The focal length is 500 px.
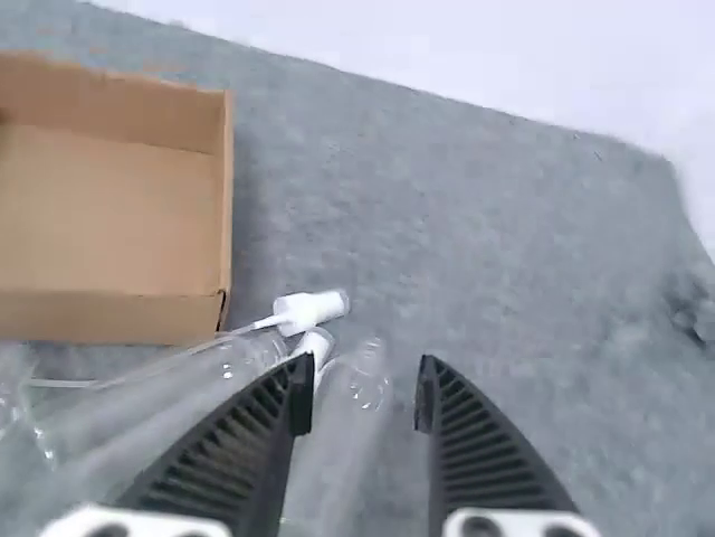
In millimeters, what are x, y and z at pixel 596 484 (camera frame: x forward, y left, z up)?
(323, -146, -137)

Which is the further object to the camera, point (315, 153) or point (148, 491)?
point (315, 153)

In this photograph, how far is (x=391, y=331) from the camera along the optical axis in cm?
33.7

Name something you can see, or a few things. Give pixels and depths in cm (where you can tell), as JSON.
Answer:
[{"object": "clear bottle", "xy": [345, 418]}, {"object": "open cardboard box", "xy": [113, 213], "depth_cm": 32.7}]

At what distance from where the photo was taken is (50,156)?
33.7 centimetres

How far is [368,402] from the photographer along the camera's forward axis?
11.61 inches

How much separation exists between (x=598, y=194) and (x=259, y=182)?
1.105 ft

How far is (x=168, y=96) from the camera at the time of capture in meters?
0.34

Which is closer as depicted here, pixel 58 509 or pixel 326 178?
pixel 58 509

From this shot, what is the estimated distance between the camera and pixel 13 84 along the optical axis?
1.047 feet

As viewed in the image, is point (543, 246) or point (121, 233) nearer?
point (121, 233)

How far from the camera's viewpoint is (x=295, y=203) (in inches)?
14.87

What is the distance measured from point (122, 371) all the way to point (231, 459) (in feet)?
0.68

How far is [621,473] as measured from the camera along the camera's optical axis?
333 millimetres

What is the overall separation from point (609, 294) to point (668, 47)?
10.81 inches

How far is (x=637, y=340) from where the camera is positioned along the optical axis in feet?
1.34

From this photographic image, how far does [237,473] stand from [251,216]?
289 millimetres

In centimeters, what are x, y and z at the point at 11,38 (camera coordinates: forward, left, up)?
(39.5, 28.2, 18.2)
